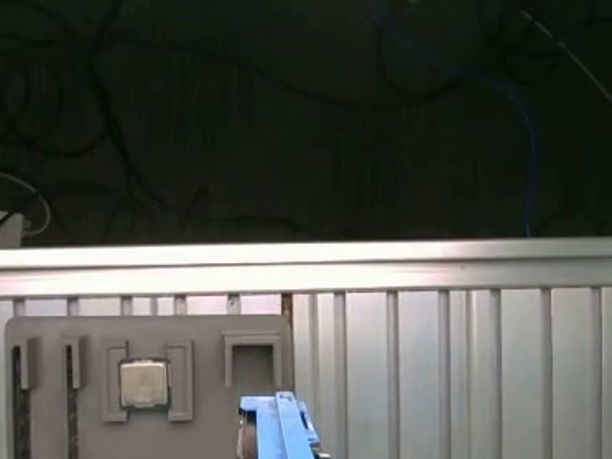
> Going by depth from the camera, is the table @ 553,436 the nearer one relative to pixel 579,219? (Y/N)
Y
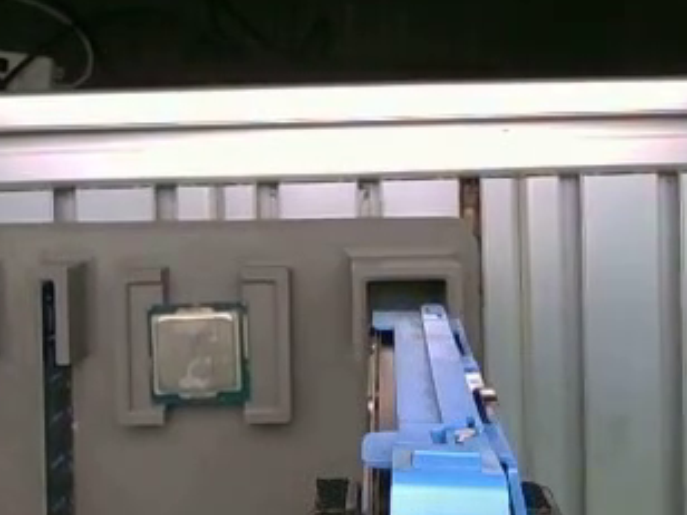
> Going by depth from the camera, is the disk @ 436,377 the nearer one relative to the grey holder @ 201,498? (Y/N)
Y
